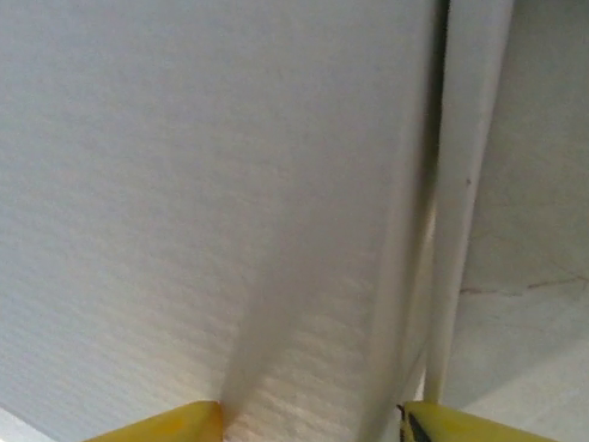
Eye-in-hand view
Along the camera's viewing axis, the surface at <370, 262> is 8.0cm out.
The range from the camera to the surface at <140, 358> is 11.2cm.
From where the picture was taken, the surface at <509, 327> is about 10.4cm away.
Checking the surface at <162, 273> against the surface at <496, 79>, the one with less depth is the surface at <496, 79>.
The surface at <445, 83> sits 7.6cm from the camera.
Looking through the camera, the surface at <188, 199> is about 9.0cm away.
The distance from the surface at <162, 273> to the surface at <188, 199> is 2.0cm.
